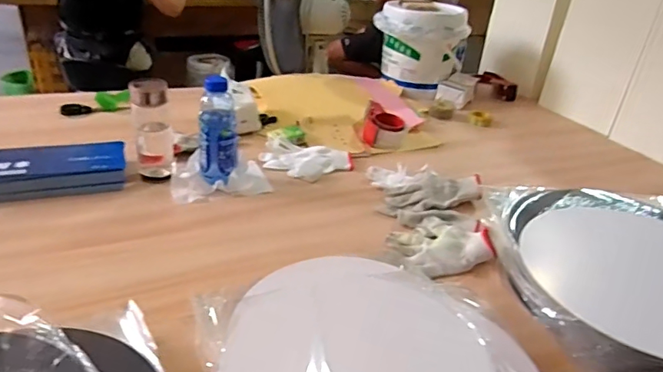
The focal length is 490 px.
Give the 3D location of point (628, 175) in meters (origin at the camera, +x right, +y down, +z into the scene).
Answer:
(0.726, -0.026, 1.197)

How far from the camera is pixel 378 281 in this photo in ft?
2.247

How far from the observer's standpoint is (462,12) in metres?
1.440

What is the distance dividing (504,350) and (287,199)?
1.619ft

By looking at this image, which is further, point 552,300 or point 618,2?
point 618,2

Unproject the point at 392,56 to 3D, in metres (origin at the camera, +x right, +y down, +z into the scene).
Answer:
(0.186, -0.393, 1.491)

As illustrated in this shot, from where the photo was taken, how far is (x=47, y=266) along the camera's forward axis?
2.296ft

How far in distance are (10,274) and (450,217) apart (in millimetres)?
696

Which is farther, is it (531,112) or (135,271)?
(531,112)

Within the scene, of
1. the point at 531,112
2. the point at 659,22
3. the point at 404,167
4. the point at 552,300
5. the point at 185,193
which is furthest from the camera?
the point at 531,112

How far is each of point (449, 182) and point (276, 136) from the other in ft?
1.308

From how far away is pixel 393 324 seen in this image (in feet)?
2.000

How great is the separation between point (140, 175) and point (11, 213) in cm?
21.5

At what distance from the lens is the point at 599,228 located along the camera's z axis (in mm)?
683

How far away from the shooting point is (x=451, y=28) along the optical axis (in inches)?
54.03

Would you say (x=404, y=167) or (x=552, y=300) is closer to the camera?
(x=552, y=300)

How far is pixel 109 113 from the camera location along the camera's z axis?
1.222 meters

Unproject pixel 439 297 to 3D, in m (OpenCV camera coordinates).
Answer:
(0.146, 0.152, 0.666)

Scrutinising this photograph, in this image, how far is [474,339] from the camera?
0.592 meters

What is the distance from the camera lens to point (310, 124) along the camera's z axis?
1192mm

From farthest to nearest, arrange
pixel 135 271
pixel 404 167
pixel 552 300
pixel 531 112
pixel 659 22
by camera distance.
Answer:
pixel 531 112 → pixel 659 22 → pixel 404 167 → pixel 135 271 → pixel 552 300

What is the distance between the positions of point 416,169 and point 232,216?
1.361ft

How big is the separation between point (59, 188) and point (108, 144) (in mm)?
142
